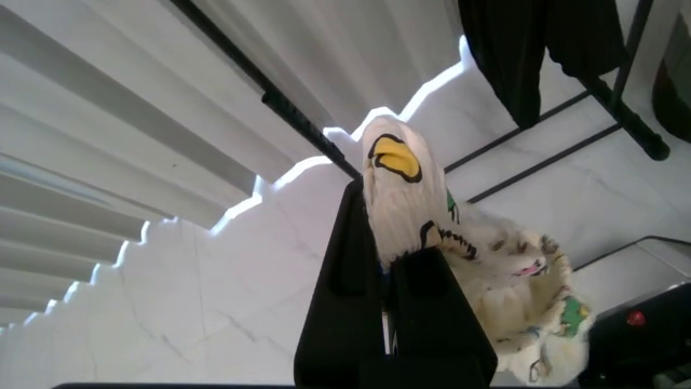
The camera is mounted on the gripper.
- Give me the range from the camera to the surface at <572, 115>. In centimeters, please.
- Roughly 105.7 centimeters
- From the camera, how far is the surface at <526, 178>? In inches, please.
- Roughly 41.4 inches
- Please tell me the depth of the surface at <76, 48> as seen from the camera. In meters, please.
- Roughly 0.839 meters
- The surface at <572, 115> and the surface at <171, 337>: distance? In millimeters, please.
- Roughly 1705 millimeters
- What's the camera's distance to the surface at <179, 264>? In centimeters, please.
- Roughly 158.0 centimeters
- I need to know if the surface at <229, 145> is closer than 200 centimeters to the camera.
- Yes
